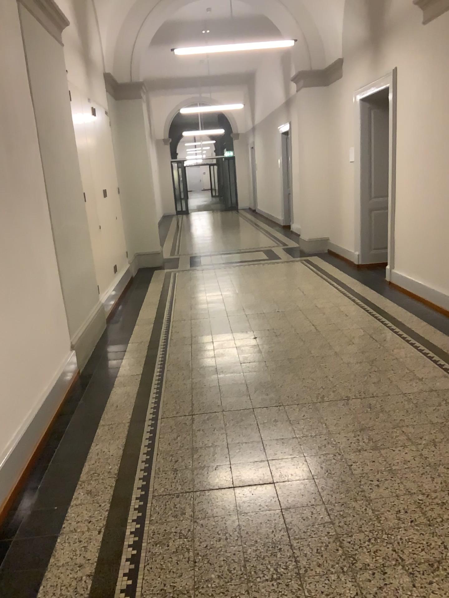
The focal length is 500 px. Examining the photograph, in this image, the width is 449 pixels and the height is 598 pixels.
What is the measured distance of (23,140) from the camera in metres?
3.12

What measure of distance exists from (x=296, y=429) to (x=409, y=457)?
639 mm

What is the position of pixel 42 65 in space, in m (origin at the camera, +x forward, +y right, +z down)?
(3.88, -1.41, -1.77)

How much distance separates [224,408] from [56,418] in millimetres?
1089

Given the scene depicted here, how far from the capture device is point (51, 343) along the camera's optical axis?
11.2 feet

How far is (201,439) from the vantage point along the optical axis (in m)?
2.90

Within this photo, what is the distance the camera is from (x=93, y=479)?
260 centimetres

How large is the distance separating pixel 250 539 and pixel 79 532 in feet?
2.48

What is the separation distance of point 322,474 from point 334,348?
70.1 inches

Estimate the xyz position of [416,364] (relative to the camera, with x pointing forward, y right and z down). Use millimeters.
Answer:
(3680, 1422, 532)

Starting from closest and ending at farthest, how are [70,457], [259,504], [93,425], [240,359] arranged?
[259,504], [70,457], [93,425], [240,359]

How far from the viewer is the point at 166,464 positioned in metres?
2.67

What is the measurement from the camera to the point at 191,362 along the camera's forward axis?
4.06m

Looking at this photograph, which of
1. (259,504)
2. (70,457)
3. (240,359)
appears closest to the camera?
(259,504)

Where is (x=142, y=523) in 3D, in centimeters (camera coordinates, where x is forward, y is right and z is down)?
(222, -36, 103)

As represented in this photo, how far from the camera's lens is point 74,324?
4.25 m

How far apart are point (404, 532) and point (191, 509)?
92cm

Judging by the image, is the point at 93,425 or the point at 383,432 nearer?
the point at 383,432

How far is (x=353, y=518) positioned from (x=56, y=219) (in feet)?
9.75

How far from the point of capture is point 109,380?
12.5 ft

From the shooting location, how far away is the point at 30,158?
3.19 metres

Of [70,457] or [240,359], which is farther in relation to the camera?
[240,359]
